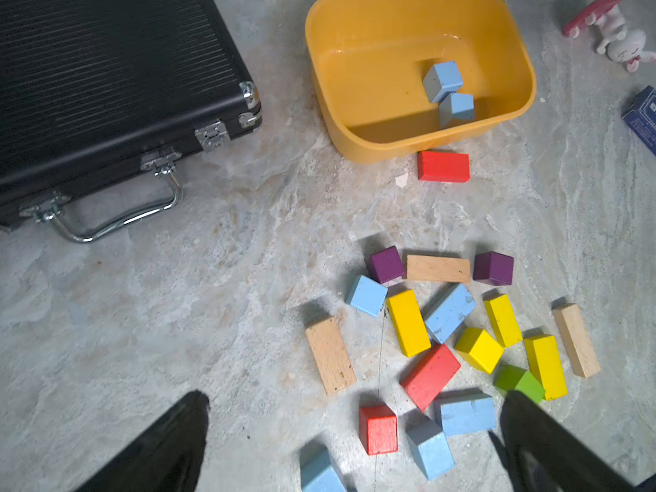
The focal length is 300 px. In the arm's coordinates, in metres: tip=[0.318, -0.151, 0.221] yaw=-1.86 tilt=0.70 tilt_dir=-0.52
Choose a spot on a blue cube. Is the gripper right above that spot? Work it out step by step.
Blue cube: at (442, 80)
Going straight down, the gripper lands at: (315, 336)
Error right in the picture ~ 0.143 m
Error up in the picture ~ 0.267 m
Picture right, in the arm's axes = (cos(yaw), sin(yaw)) = (cos(-1.86), sin(-1.86)) = (-0.285, -0.958)
Picture up, in the arm's axes = (-sin(yaw), cos(yaw)) = (0.958, -0.285)
Move = error right * picture right + error up * picture up = 0.143 * (-0.285, -0.958) + 0.267 * (0.958, -0.285) = (0.215, -0.213) m
Goal = tip + move = (0.318, -0.151) + (0.215, -0.213) = (0.533, -0.364) m
Length of the move = sqrt(0.215**2 + (-0.213)**2) = 0.303 m
Lined up (within 0.02 m)? 0.303 >= 0.02, so no
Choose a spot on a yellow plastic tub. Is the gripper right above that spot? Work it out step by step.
Yellow plastic tub: at (380, 33)
Going straight down, the gripper lands at: (315, 336)
Error right in the picture ~ 0.072 m
Error up in the picture ~ 0.327 m
Picture right, in the arm's axes = (cos(yaw), sin(yaw)) = (cos(-1.86), sin(-1.86)) = (-0.285, -0.958)
Picture up, in the arm's axes = (-sin(yaw), cos(yaw)) = (0.958, -0.285)
Move = error right * picture right + error up * picture up = 0.072 * (-0.285, -0.958) + 0.327 * (0.958, -0.285) = (0.293, -0.162) m
Goal = tip + move = (0.318, -0.151) + (0.293, -0.162) = (0.611, -0.313) m
Length of the move = sqrt(0.293**2 + (-0.162)**2) = 0.335 m
Lined up (within 0.02 m)? 0.335 >= 0.02, so no
